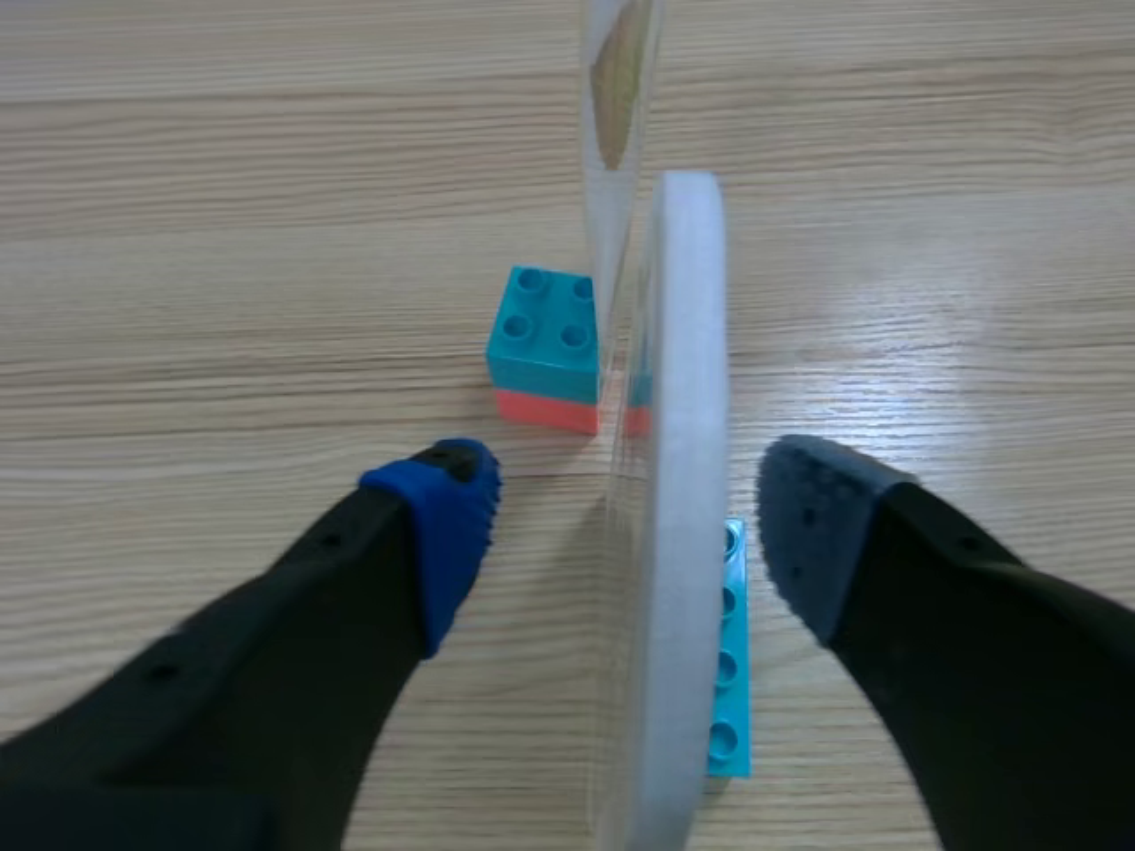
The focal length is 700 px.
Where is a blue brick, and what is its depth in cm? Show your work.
Pixel: (541, 353)
Opposite edges: (539, 394), (559, 271)
Size in pixels = √((559 − 539)² + (394 − 271)²) = 125 px
True size ≈ 3.5 cm
Distance = focal length × true size / size in pixels = 700 × 3.5 / 125 = 19.6 cm
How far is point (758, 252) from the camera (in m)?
0.26
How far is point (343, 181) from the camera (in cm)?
27.6
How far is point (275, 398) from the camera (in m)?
0.24
